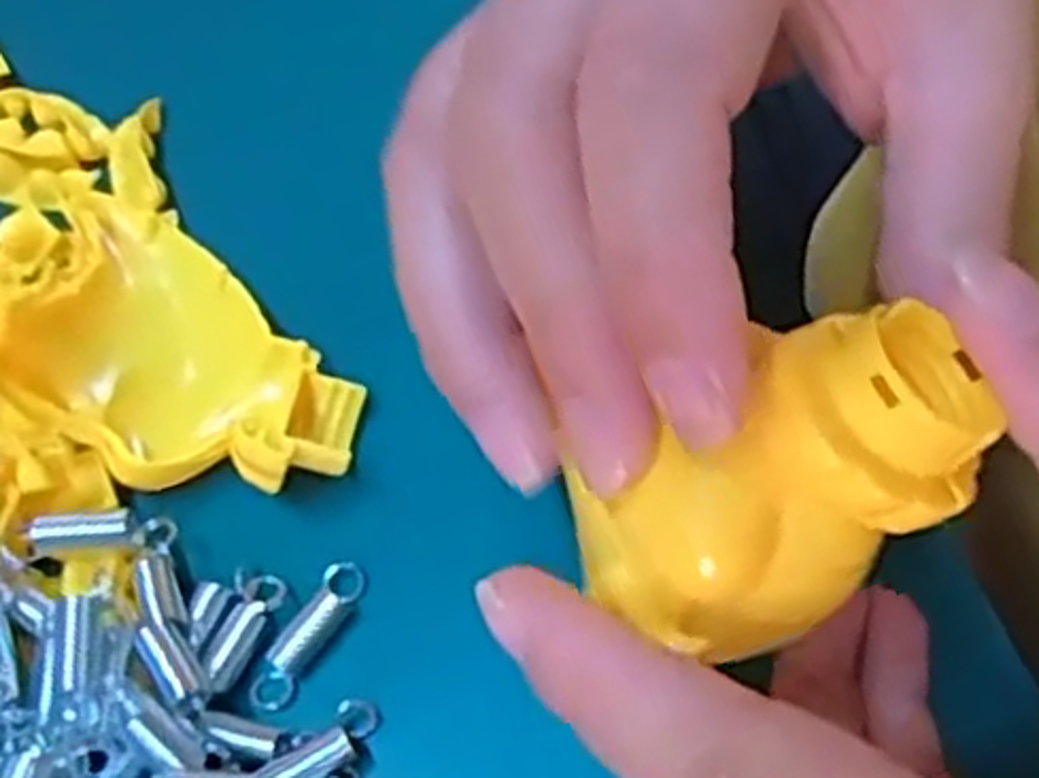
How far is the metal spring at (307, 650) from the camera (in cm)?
23.1
